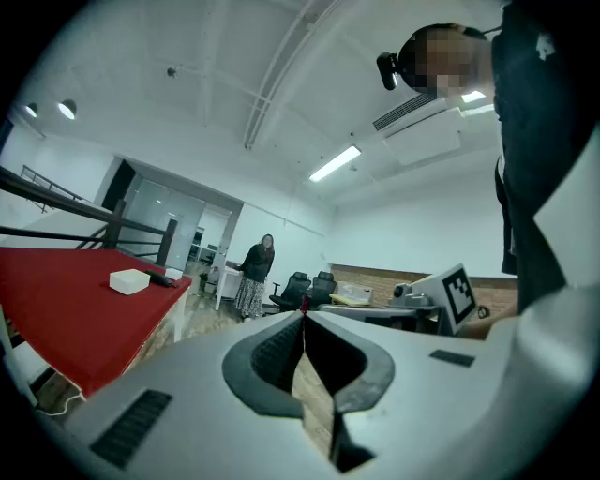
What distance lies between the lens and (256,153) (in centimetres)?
310.8

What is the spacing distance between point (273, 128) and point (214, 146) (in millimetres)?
1478

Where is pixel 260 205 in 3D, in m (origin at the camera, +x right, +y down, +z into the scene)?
(-1.003, -0.805, 3.206)

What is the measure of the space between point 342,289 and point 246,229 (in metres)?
2.546

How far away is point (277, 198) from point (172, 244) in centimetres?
384.9

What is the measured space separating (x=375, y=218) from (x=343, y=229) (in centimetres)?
98.0

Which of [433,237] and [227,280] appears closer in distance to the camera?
[433,237]

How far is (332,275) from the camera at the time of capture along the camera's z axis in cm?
310.9

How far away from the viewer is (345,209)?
3989mm

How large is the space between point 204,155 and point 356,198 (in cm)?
395.0

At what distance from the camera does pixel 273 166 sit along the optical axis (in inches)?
133.53

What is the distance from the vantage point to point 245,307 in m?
2.086

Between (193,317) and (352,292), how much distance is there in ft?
9.414

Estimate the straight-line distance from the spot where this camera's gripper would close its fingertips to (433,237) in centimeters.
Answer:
285.2

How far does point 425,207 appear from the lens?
2102mm

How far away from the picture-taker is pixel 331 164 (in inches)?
90.80

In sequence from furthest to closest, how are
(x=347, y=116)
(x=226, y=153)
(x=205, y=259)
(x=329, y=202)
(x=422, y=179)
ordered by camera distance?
(x=205, y=259) > (x=329, y=202) > (x=226, y=153) > (x=422, y=179) > (x=347, y=116)

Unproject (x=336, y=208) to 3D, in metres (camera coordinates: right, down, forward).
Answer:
(1.075, -0.999, 4.382)

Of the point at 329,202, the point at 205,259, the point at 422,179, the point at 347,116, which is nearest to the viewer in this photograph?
the point at 347,116

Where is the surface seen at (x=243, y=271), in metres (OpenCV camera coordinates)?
(-1.067, 0.573, 2.393)

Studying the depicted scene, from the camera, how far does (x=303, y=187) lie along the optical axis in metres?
3.835

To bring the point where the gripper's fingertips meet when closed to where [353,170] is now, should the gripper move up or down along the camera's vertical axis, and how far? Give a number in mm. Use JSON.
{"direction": "up", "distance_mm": 1262}

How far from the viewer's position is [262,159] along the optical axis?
3.237 meters

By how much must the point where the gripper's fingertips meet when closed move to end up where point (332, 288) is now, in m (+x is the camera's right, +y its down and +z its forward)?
(0.651, 1.025, 2.876)

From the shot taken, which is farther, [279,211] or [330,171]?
[279,211]

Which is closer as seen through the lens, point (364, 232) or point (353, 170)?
point (353, 170)

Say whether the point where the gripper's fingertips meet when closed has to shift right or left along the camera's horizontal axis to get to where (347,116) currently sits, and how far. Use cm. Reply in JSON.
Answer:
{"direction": "right", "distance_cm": 72.4}
